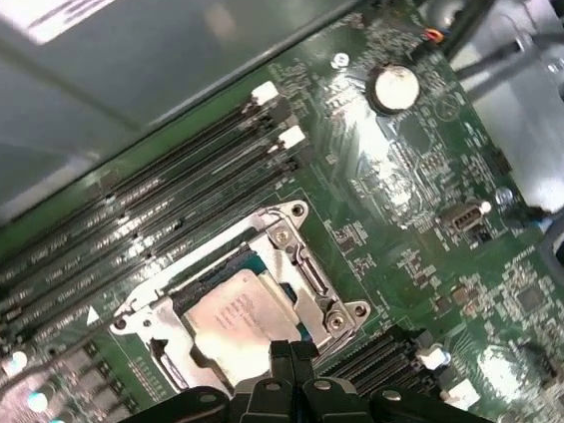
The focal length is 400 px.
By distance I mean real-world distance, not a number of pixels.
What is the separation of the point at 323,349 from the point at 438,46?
150 millimetres

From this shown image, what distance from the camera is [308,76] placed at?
0.18 meters

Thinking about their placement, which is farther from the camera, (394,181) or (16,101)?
(394,181)

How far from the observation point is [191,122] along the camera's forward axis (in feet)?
0.56

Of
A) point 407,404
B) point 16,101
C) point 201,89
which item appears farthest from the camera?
point 201,89

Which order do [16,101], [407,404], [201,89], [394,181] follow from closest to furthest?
[16,101]
[407,404]
[201,89]
[394,181]

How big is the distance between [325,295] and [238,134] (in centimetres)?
8.1

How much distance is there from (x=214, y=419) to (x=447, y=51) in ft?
0.62

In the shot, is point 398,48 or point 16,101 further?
point 398,48

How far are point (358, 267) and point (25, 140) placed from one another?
0.14 meters

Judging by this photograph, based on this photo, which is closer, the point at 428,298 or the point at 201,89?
the point at 201,89

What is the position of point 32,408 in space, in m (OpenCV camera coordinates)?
(-0.107, 0.084, 0.164)

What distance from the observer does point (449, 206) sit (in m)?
0.19

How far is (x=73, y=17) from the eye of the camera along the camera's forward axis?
6.7 cm

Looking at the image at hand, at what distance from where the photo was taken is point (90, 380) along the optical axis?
0.17m

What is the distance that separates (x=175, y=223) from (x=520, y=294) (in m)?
0.17

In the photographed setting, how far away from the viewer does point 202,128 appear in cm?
17.0

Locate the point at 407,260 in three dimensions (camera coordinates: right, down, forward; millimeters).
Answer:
(59, 23, 189)

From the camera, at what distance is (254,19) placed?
0.404 feet

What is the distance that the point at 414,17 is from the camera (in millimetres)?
181

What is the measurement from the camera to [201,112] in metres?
0.17

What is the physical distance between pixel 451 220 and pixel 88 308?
166mm

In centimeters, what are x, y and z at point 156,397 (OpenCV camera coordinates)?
(-5.6, 8.3, 17.5)
